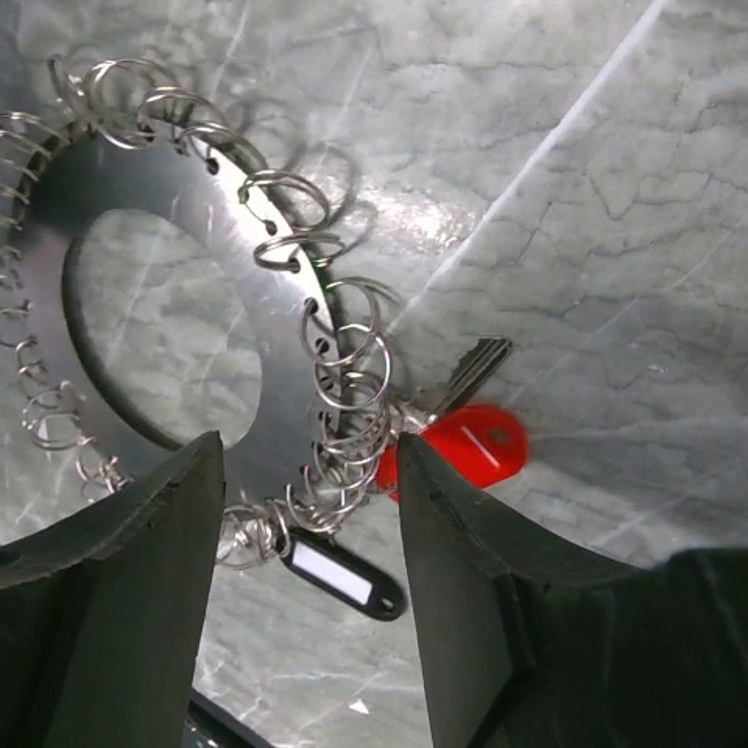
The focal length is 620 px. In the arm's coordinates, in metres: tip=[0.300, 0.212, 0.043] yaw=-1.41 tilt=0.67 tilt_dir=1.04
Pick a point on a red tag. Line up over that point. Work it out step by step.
Red tag: pixel (482, 440)
Spot straight below the gripper: (368, 395)
Error right in the picture ≈ 0.034 m
Error up in the picture ≈ -0.001 m
Picture right, in the arm's axes = (cos(yaw), sin(yaw)) = (cos(-1.41), sin(-1.41)) = (0.160, -0.987)
Picture up, in the arm's axes = (-sin(yaw), cos(yaw)) = (0.987, 0.160)
Move = error right × picture right + error up × picture up = 0.034 × (0.160, -0.987) + (-0.001) × (0.987, 0.160) = (0.004, -0.034) m
Target = tip + move = (0.300, 0.212) + (0.004, -0.034) = (0.304, 0.178) m
Distance to move = √(0.004² + (-0.034)²) = 0.034 m
Lined up before the move (within 0.02 m)? 0.034 ≥ 0.02, so no
